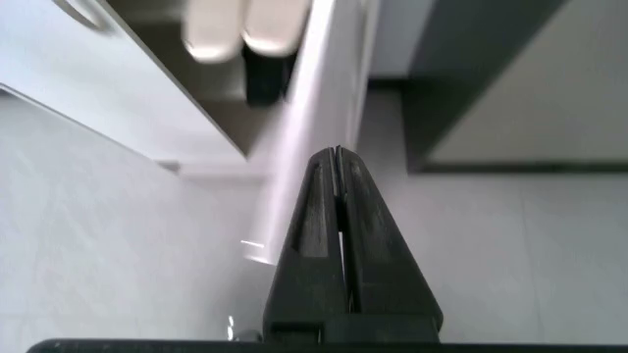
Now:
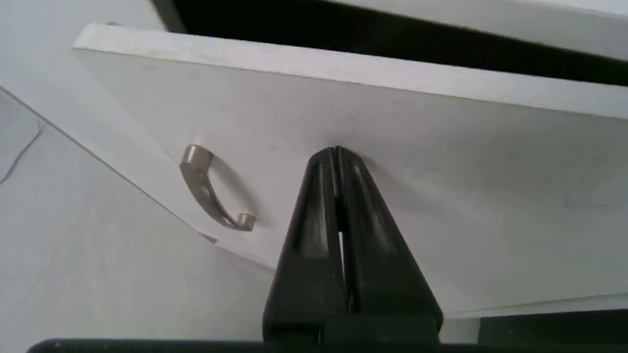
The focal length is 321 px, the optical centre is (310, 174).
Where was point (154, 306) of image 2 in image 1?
[146, 239]
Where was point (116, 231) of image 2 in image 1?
[88, 193]
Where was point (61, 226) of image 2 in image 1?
[36, 206]
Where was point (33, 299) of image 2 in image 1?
[41, 269]
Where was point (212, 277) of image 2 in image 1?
[186, 201]
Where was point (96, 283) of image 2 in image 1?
[89, 239]
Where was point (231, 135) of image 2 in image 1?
out of view
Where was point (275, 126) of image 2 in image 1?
out of view
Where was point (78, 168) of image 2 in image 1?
[28, 152]
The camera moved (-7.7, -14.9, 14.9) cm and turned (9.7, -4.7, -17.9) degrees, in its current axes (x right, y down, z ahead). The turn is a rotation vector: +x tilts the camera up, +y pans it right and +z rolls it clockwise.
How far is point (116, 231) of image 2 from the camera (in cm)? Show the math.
In image 1: (88, 193)
Lens distortion: small
Without the rotation = (88, 193) rotated by (-9.7, 4.7, 17.9) degrees = (120, 182)
Parallax in y = 182 - 231 = -49 px
Pixels from centre = 182 - 174 = 8 px
Depth = (focal length · move down - pixels from centre · move ahead) / parallax = (321 · (-14.9) - 8 · 14.9) / (-49) = (-4782.9 - 119.2) / (-49) = -4902.1 / (-49) = 100.0 cm
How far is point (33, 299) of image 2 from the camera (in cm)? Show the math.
In image 1: (41, 269)
Lens distortion: small
Without the rotation = (41, 269) rotated by (-9.7, 4.7, 17.9) degrees = (49, 238)
Parallax in y = 238 - 299 = -61 px
Pixels from centre = 238 - 174 = 64 px
Depth = (focal length · move down - pixels from centre · move ahead) / parallax = (321 · (-14.9) - 64 · 14.9) / (-61) = (-4782.9 - 953.6) / (-61) = -5736.5 / (-61) = 94.0 cm
